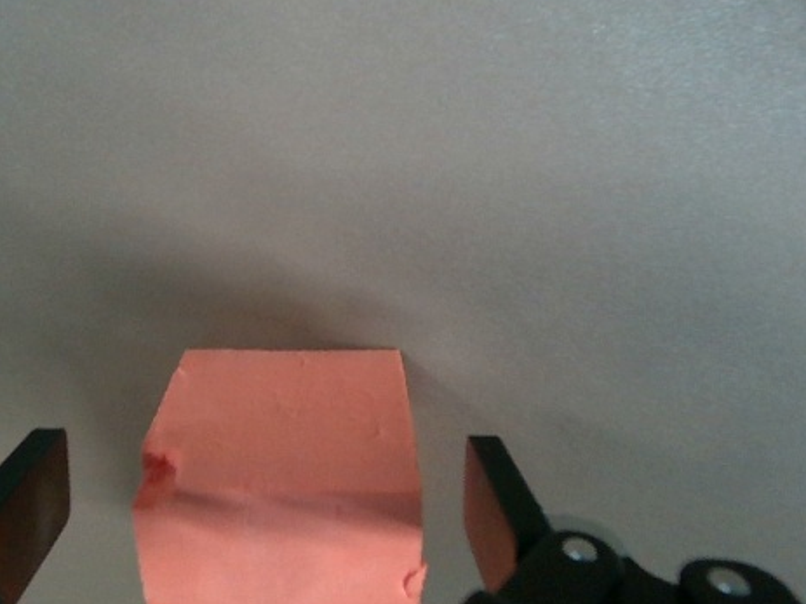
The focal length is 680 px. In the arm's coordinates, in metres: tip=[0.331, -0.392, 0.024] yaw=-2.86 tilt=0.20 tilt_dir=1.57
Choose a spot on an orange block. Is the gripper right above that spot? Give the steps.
Orange block: at (281, 476)
Going straight down, the gripper lands at: (267, 469)
Offset right in the image ≈ 0.006 m
Offset up in the image ≈ 0.014 m
Image right, in the arm's axes = (cos(yaw), sin(yaw)) = (cos(-2.86), sin(-2.86)) = (-0.961, -0.278)
Image up, in the arm's axes = (-sin(yaw), cos(yaw)) = (0.278, -0.961)
Move = offset right · image right + offset up · image up = 0.006 · (-0.961, -0.278) + 0.014 · (0.278, -0.961) = (-0.002, -0.015) m
Goal = tip + move = (0.331, -0.392) + (-0.002, -0.015) = (0.329, -0.407) m
Distance to move = √((-0.002)² + (-0.015)²) = 0.015 m
Lined up (within 0.02 m)? 0.015 < 0.02, so yes
